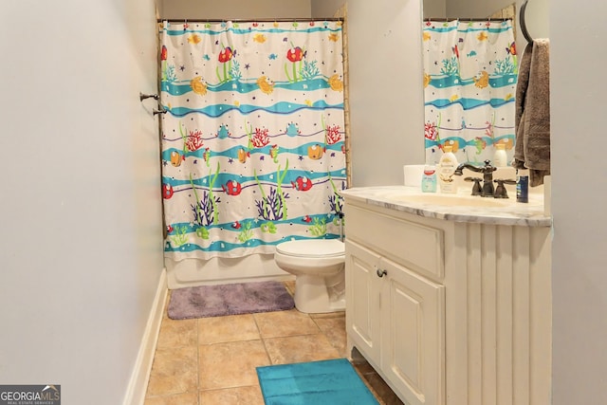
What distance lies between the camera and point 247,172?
3.46 m

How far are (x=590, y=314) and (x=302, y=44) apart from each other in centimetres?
289

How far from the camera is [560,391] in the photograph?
41.7 inches

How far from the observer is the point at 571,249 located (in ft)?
3.37

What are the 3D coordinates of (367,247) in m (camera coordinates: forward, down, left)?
(1.97, 0.18, -0.26)

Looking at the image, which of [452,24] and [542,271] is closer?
[542,271]

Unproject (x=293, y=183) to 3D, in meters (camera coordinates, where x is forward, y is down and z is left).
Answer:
(3.51, -0.14, 0.07)

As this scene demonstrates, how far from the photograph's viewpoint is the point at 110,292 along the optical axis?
140 cm

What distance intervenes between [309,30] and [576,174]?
2771mm

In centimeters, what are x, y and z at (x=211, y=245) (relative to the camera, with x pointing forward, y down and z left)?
(348, 31, 66)

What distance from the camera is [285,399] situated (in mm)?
1869

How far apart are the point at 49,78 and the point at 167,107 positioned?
2.54 meters

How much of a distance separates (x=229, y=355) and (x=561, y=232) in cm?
172

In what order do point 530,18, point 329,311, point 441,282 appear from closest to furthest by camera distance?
point 441,282
point 530,18
point 329,311

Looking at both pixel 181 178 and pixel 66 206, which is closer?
pixel 66 206

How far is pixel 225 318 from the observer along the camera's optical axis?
2.88 metres

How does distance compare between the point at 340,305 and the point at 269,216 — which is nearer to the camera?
the point at 340,305

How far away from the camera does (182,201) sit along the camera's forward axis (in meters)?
3.41

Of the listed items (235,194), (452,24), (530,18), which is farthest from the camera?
(235,194)

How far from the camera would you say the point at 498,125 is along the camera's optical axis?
207cm

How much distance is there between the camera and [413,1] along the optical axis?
100.0 inches

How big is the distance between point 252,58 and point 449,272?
252 cm

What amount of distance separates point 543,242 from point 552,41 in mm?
469
